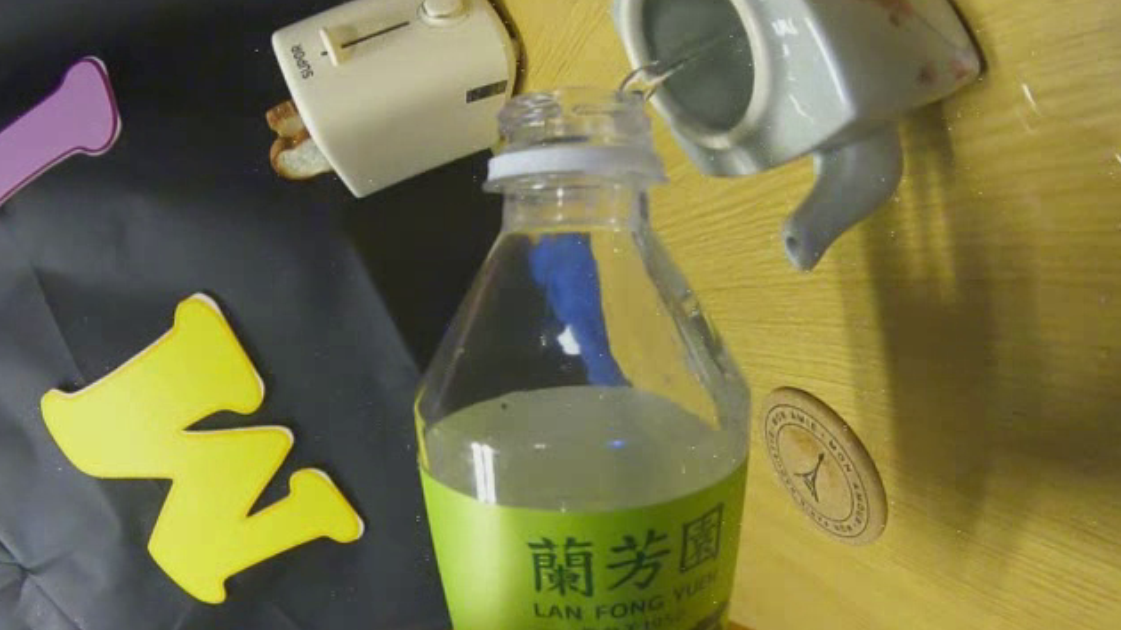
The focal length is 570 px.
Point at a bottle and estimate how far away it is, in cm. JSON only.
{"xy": [580, 390], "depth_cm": 8.5}
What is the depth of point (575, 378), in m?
0.085
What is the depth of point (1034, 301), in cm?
12.1
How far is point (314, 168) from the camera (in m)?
0.401
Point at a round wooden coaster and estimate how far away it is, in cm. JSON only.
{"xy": [819, 456], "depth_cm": 28.7}
